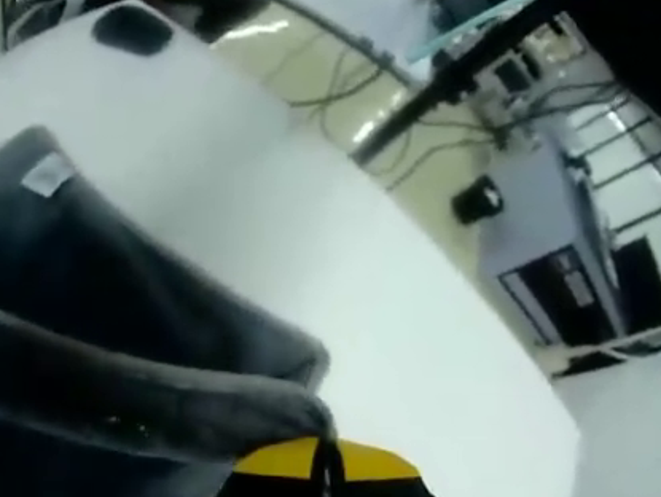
1. Is distance camera to the spot at pixel [185, 139] smaller than 53cm?
yes
2. Out of the spot at pixel [430, 442] and the spot at pixel [567, 432], which is closer in?
spot at pixel [430, 442]
3. Tell me the distance between the camera and the spot at pixel [284, 129]. Use cm. Digits only.
34.3
4. Depth-wise, the spot at pixel [414, 293] or the spot at pixel [193, 446]: which comes first?
spot at pixel [193, 446]
5. Checking: how far is the spot at pixel [277, 215] from my camera right now? Use cm. Digits only.
29.3
